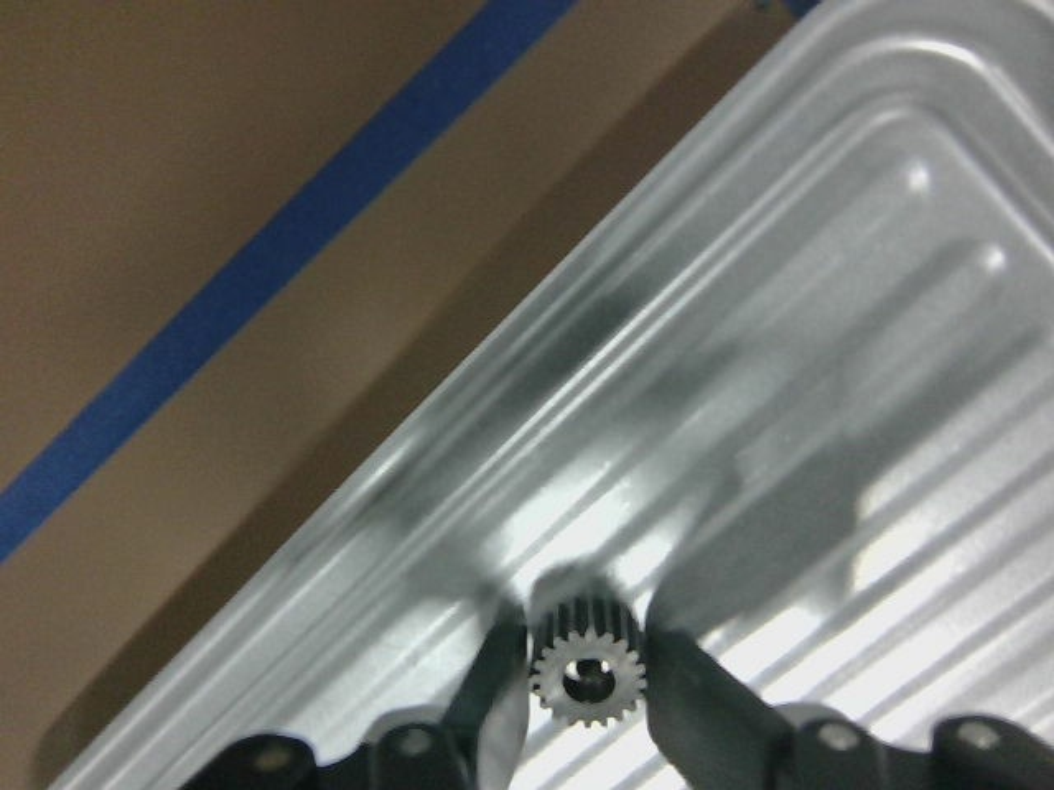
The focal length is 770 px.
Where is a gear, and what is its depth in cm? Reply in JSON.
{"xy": [587, 670], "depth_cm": 14.5}
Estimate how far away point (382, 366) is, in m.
0.141
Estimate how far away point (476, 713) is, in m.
0.114
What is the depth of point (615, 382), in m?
0.138
